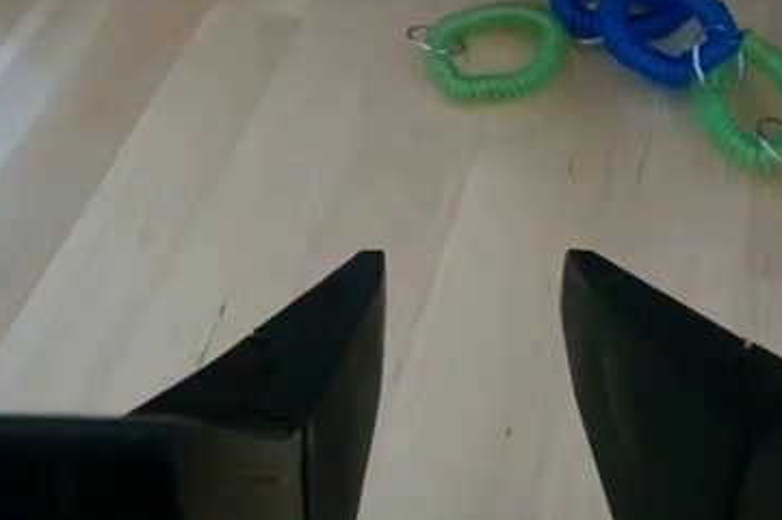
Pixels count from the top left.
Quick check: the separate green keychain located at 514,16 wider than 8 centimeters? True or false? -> False.
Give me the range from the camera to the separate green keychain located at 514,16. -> 28.7 centimeters.
